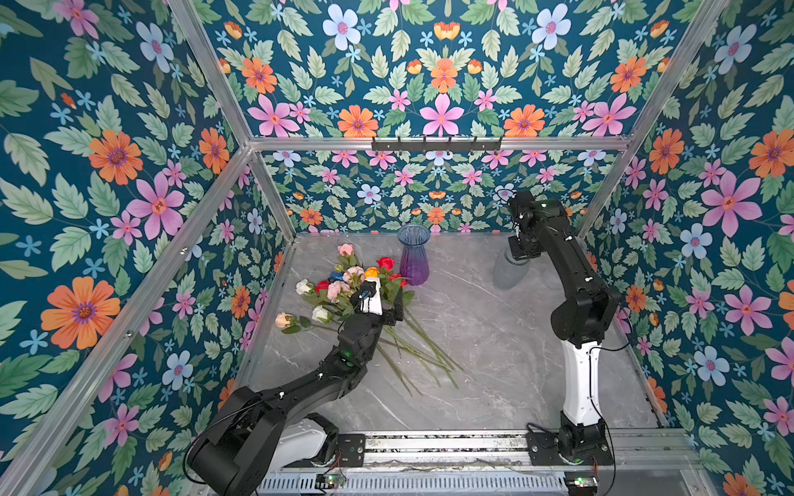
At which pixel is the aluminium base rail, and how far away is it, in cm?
(438, 463), 73.7 cm
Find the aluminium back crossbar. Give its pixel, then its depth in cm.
(440, 145), 93.2 cm
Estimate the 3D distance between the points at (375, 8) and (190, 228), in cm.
66.2
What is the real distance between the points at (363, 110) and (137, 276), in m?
0.674
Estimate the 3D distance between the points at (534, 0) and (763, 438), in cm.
103.9
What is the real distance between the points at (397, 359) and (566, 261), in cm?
55.0
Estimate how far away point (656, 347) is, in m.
0.874
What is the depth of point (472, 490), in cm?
70.2
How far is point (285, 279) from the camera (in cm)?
110.9
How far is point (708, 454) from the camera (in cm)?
72.1
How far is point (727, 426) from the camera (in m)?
0.676
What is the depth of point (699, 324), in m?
0.744
